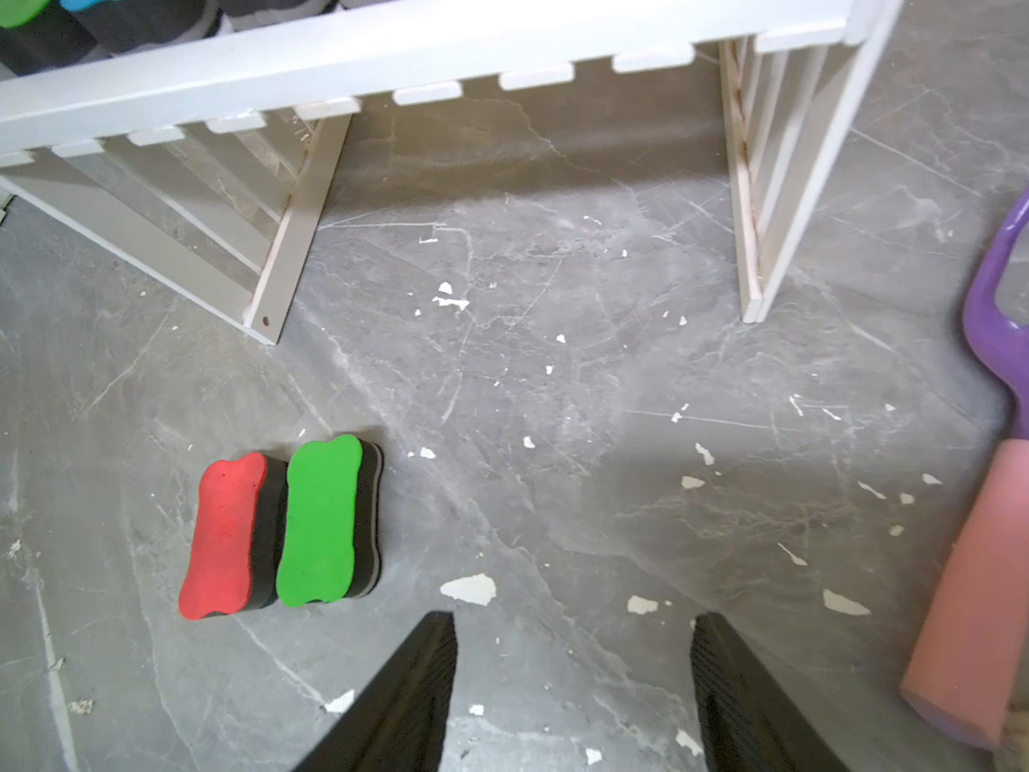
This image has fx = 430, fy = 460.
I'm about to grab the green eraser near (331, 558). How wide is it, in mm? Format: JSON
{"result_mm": 41}

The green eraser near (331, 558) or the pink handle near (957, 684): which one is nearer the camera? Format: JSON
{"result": "pink handle"}

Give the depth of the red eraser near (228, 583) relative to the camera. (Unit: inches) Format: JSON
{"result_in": 7.9}

